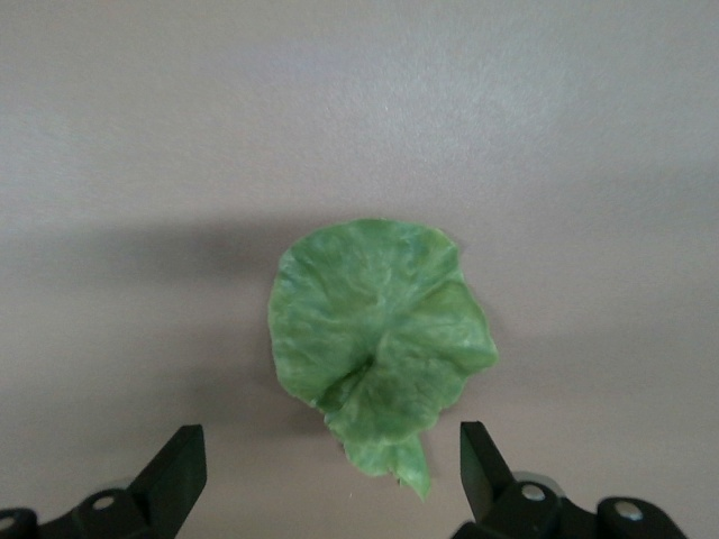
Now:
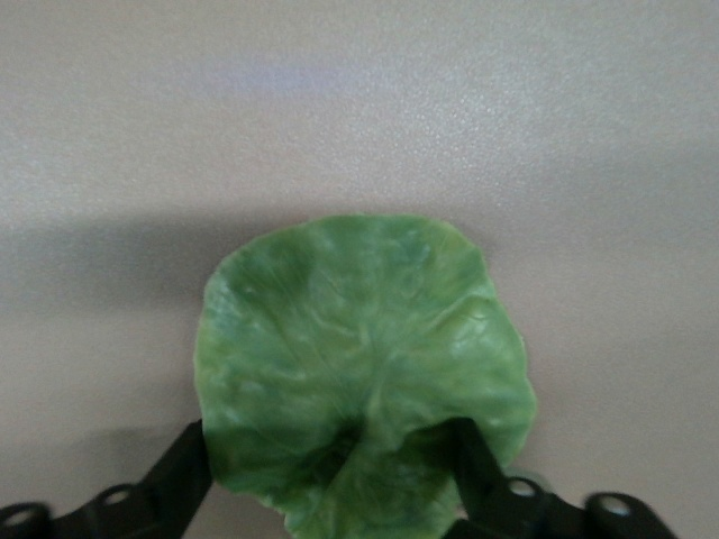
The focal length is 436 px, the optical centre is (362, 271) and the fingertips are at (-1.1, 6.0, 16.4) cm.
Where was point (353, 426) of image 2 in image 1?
[368, 355]
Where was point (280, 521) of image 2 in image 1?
[321, 419]
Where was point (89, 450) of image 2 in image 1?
[186, 368]
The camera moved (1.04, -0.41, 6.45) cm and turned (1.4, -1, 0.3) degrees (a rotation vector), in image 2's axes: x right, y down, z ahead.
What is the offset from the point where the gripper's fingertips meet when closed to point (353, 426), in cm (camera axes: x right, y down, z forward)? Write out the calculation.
In image 1: (368, 355)
Lens distortion: small
With the camera's turn undone = (368, 355) rotated by (-1.4, 1, -0.3) degrees = (376, 366)
Parallax in y = 366 − 426 = -60 px
Pixels from centre = 366 − 271 = 95 px
Depth = (focal length × move down − pixels from centre × move ahead) / parallax = (436 × (-0.41) − 95 × 6.45) / (-60) = (-178.76 − 612.75) / (-60) = -791.51 / (-60) = 13.2 cm
Right of the camera = (x − centre x) × depth / focal length = (353 − 362) × 13.2 / 436 = -0.3 cm
Down from the camera = (y − centre y) × depth / focal length = (426 − 271) × 13.2 / 436 = 4.7 cm
Offset = (right, down, depth) − fingertips = (-0.3, 4.7, 13.2) − (-1.1, 6.0, 16.4) = (0.8, -1.3, -3.2) cm
Would closing now pinch that exact spot? maybe
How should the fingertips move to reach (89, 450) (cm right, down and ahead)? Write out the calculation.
In image 1: (186, 368)
Lens distortion: small
With the camera's turn undone = (186, 368) rotated by (-1.4, 1, -0.3) degrees = (194, 379)
Parallax in x = 194 − 89 = 105 px
Pixels from centre = 194 − 362 = -168 px
Depth = (focal length × move right − pixels from centre × move ahead) / parallax = (436 × 1.04 − (-168) × 6.45) / 105 = (453.44 − (-1083.6)) / 105 = 1537.04 / 105 = 14.6 cm
Right of the camera ≈ -9.3 cm
Down from the camera ≈ 6.1 cm
Offset = (right, down, depth) − fingertips = (-9.3, 6.1, 14.6) − (-1.1, 6.0, 16.4) = (-8.2, 0.1, -1.8) cm
Would closing now pinch that exact spot? no
